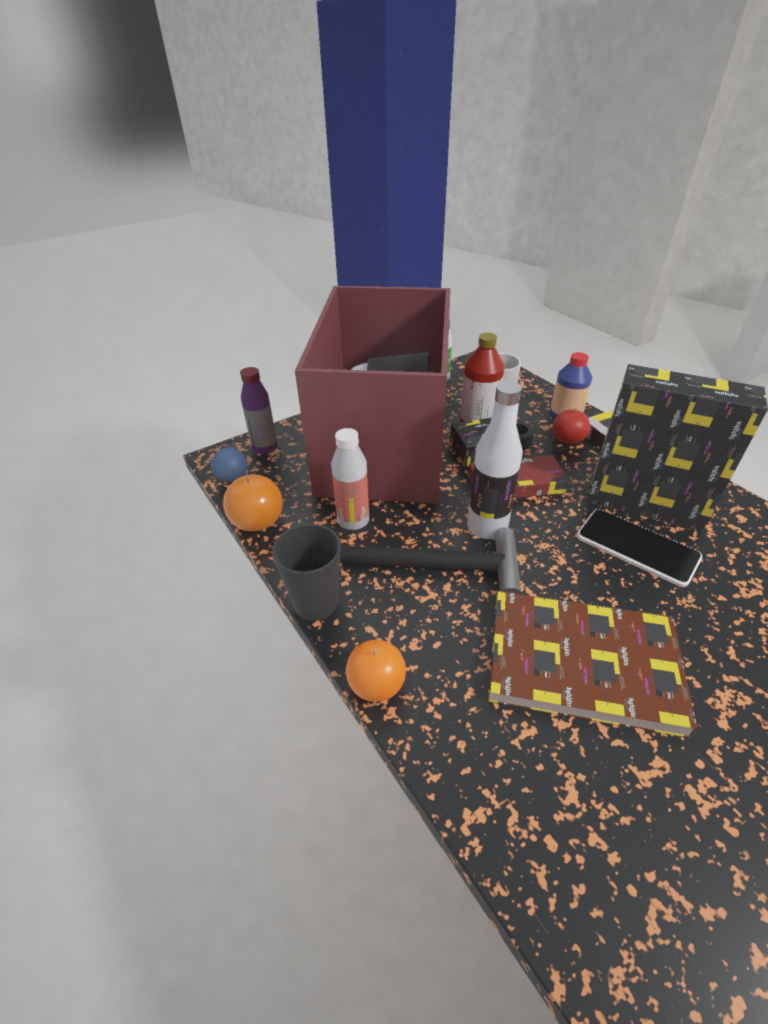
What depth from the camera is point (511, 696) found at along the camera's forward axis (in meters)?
0.591

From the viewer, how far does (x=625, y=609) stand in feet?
2.274

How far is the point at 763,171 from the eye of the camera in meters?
2.538

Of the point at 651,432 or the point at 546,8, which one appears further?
the point at 546,8

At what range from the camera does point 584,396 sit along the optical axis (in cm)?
96.8

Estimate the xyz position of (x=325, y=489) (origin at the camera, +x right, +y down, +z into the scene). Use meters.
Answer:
(-0.092, -0.035, 0.852)

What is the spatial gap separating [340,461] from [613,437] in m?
0.380

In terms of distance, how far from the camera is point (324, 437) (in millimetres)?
784

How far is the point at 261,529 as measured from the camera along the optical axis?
31.12 inches

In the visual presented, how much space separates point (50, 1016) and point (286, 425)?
1.066 meters

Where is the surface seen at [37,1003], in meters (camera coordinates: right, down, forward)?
(-0.579, 0.822, 0.909)

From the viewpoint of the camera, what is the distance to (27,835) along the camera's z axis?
109.6cm

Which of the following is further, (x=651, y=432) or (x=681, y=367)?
(x=681, y=367)

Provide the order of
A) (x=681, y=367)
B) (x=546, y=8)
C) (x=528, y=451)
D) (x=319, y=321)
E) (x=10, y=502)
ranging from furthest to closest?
(x=546, y=8), (x=681, y=367), (x=10, y=502), (x=528, y=451), (x=319, y=321)

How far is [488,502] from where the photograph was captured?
0.743 metres

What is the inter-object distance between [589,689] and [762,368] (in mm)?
2407

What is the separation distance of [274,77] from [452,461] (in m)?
4.285
